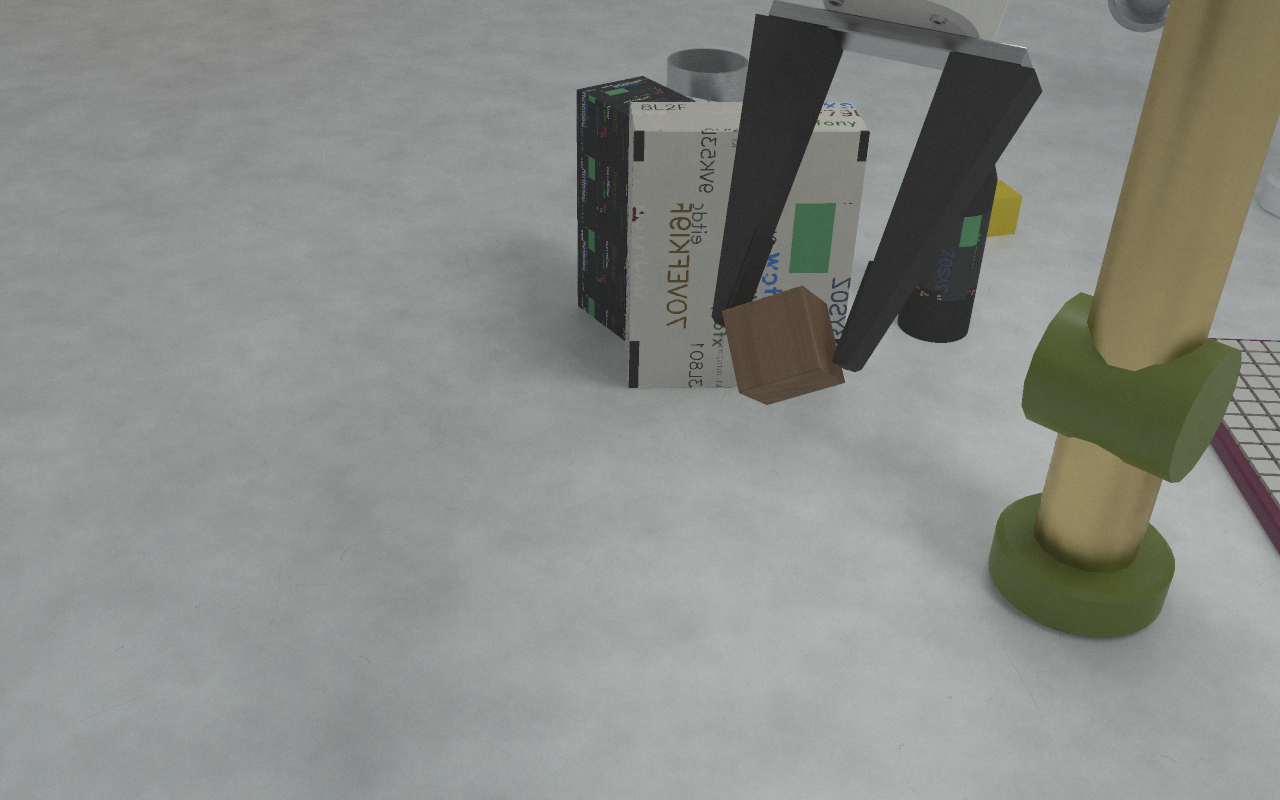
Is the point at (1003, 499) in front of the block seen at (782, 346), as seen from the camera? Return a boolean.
False

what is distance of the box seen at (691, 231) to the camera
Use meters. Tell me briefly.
Estimated at 0.880 m.

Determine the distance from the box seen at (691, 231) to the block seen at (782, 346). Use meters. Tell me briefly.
Best guess: 0.513 m.

